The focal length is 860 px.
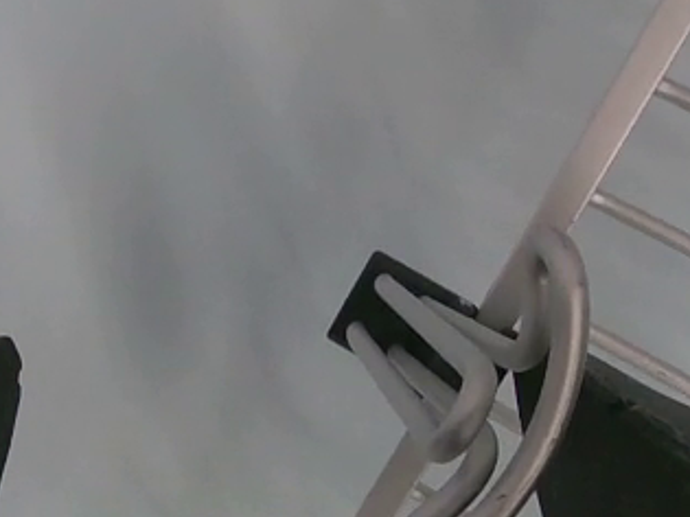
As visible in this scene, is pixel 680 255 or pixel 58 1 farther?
pixel 58 1

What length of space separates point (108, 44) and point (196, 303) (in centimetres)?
7.7

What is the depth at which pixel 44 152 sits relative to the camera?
242 millimetres

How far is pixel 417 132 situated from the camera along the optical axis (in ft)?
0.708

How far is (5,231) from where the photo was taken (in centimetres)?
24.7

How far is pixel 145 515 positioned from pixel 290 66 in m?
0.133

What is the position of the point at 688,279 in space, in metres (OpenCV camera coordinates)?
(0.079, 0.005, 0.204)

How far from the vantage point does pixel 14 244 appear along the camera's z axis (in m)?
0.247

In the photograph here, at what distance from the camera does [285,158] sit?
224mm

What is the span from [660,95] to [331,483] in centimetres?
12.6

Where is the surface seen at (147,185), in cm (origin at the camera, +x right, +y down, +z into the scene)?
(-5.5, -2.0, 23.5)

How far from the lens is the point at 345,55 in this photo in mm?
218

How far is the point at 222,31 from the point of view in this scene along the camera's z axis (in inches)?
8.90

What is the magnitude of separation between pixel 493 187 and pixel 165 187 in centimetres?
8.8

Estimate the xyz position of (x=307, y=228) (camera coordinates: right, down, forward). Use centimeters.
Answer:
(-1.0, -0.8, 22.4)

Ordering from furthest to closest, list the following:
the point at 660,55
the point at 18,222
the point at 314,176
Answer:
the point at 18,222 → the point at 314,176 → the point at 660,55

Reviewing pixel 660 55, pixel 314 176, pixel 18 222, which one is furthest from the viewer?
pixel 18 222

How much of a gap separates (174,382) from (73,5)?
11.1 cm

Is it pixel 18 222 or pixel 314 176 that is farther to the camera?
pixel 18 222

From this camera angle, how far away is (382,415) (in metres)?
0.223

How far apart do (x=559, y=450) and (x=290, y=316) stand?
0.385 ft

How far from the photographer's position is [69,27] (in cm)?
23.7

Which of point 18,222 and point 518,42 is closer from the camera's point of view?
point 518,42
